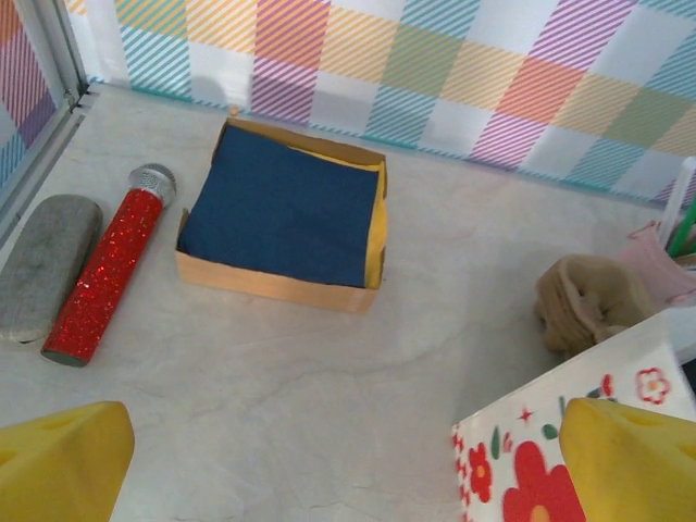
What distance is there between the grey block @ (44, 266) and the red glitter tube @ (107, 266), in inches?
Roughly 2.1 inches
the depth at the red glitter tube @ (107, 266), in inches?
Roughly 15.9 inches
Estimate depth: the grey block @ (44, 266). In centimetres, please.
Roughly 39.2 centimetres
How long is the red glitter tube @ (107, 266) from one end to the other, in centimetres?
Roughly 22.5 centimetres
